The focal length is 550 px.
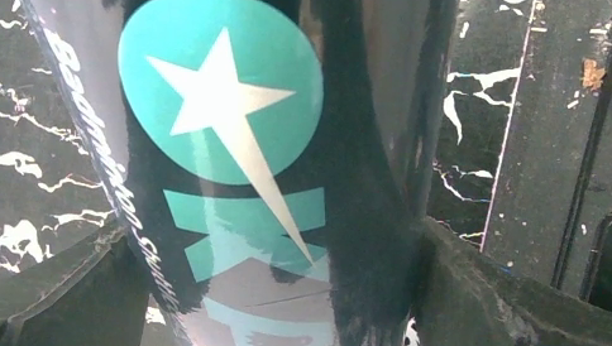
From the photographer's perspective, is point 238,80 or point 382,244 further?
point 382,244

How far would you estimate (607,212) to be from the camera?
24.5 cm

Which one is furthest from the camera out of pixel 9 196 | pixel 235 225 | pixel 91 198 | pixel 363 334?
pixel 9 196

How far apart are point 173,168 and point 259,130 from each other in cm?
1.5

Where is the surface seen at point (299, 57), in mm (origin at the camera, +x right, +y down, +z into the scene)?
(-1, -14, 68)

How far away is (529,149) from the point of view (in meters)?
0.25

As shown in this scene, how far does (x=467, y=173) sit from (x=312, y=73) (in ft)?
0.67

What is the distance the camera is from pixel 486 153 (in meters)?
0.26

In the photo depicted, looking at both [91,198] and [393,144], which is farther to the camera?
[91,198]

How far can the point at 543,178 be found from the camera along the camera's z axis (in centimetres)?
25.3

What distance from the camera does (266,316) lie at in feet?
0.34

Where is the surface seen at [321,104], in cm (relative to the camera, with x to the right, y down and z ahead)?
(0.2, -0.9, 7.4)

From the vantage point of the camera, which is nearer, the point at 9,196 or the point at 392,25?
the point at 392,25

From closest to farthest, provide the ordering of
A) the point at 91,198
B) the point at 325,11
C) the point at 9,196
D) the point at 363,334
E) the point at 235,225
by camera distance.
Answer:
the point at 325,11 → the point at 235,225 → the point at 363,334 → the point at 91,198 → the point at 9,196

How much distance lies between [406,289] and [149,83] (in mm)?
53

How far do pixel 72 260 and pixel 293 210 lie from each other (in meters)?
0.04

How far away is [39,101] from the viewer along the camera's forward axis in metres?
0.35

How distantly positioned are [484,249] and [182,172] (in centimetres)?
21.2

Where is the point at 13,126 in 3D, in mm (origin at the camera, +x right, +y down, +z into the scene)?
(-196, -31, 358)

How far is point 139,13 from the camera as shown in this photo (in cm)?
6.4

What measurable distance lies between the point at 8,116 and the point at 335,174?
345mm

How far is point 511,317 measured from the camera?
7.9 cm

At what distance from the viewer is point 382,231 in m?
0.10
